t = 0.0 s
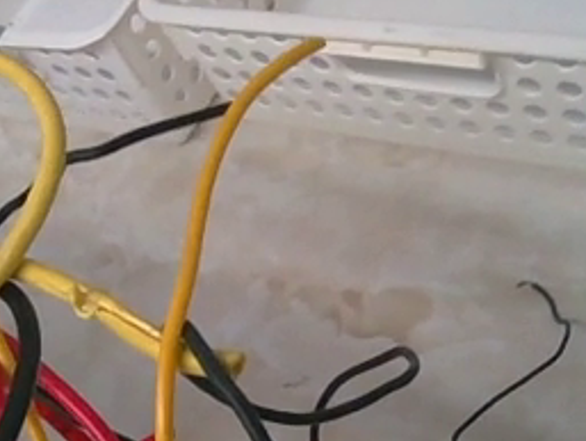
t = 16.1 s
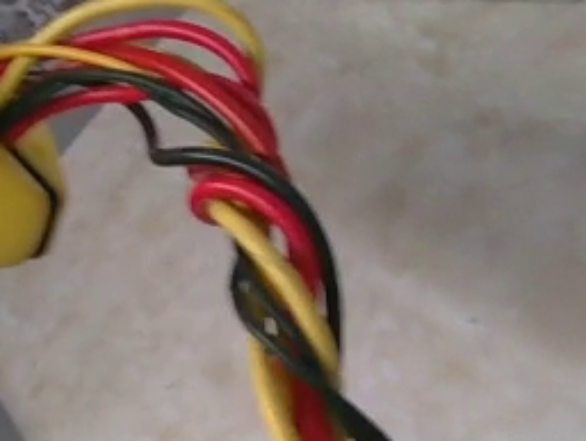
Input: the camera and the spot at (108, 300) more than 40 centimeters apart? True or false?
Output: True.
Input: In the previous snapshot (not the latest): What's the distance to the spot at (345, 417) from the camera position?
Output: Approx. 33.3 centimeters.
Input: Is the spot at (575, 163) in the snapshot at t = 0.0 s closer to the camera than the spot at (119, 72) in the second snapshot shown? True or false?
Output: False.
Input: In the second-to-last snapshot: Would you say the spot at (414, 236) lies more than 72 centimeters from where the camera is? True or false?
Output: False.
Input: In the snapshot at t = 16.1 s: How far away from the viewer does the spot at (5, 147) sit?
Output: Approx. 16.5 centimeters.
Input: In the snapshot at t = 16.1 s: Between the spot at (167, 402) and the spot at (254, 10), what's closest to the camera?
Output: The spot at (167, 402).
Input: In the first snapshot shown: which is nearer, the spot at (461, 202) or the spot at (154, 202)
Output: The spot at (461, 202).
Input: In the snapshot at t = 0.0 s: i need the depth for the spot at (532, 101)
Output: Approx. 33.3 centimeters.
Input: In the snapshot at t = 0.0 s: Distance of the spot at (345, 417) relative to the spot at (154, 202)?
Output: Approx. 16.2 centimeters.
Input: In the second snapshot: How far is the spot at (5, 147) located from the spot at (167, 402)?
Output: Approx. 27.8 centimeters.
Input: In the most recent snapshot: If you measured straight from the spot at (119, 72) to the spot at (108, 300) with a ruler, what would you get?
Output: Approx. 38.7 centimeters.
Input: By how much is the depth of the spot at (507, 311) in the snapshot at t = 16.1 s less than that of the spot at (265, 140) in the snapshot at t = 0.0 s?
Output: 10.4 centimeters.
